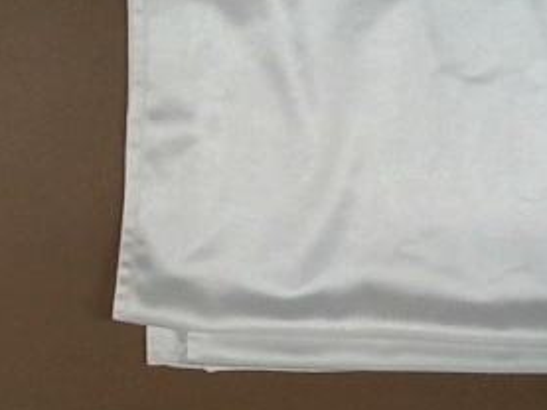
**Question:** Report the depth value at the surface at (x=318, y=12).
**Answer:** 21.9 in

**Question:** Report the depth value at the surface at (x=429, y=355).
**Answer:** 22.6 in

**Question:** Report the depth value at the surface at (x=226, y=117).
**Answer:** 22.0 in

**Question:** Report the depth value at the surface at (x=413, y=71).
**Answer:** 22.3 in

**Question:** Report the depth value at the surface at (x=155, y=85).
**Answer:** 21.9 in

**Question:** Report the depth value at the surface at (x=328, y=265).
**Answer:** 22.4 in

